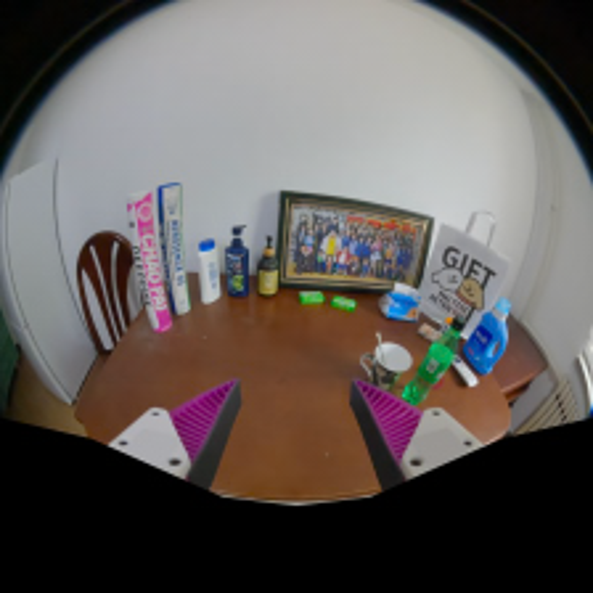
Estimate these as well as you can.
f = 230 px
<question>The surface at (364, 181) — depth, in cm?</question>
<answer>Its depth is about 76.4 centimetres.</answer>
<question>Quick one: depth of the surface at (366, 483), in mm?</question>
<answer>The camera is 306 millimetres from the surface at (366, 483).</answer>
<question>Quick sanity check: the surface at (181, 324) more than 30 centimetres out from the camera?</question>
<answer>Yes</answer>
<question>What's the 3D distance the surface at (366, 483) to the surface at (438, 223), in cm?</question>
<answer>~100.2 centimetres</answer>
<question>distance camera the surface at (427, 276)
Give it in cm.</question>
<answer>Its depth is about 77.7 centimetres.</answer>
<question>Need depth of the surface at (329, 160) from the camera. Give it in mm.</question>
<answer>I'd estimate 720 millimetres.</answer>
